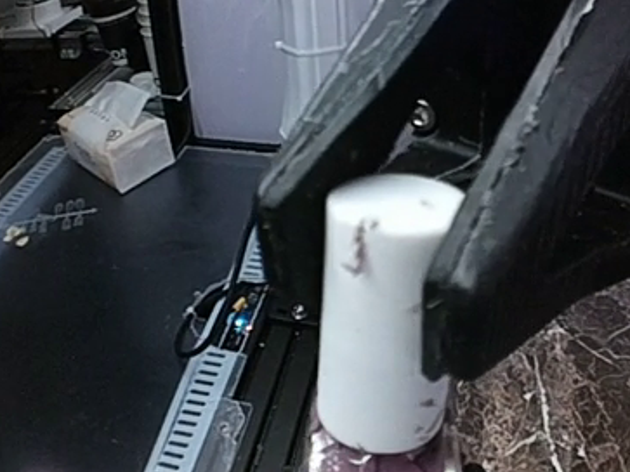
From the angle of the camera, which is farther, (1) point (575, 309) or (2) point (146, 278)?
(2) point (146, 278)

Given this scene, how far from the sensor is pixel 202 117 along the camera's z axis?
0.82m

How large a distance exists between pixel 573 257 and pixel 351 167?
0.03 m

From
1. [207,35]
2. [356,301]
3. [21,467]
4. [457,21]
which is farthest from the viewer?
[207,35]

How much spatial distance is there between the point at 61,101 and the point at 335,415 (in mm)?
1020

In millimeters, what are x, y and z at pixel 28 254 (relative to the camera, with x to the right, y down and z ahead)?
(-339, 26, 652)

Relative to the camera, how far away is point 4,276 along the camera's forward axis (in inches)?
24.52

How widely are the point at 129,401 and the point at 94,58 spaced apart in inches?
35.05

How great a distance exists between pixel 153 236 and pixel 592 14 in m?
0.65

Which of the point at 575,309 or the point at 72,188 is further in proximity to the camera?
the point at 72,188

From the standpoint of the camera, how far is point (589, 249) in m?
0.07

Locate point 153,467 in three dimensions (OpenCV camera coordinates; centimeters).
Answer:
(-13.3, 18.7, 44.8)

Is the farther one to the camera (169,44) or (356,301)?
(169,44)

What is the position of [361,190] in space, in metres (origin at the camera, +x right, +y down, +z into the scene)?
(0.005, -0.005, 0.063)

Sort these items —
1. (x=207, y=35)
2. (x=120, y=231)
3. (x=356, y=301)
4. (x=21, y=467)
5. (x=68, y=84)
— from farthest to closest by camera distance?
1. (x=68, y=84)
2. (x=207, y=35)
3. (x=120, y=231)
4. (x=21, y=467)
5. (x=356, y=301)

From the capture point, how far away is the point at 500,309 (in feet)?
0.17

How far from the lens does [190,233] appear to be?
0.67m

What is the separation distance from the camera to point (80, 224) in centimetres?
69.2

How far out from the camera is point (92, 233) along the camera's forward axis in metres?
0.68

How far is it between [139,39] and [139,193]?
400 millimetres

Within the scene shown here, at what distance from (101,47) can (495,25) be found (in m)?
1.19

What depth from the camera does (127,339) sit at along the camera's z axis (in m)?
0.55

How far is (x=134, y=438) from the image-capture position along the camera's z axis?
0.47 meters
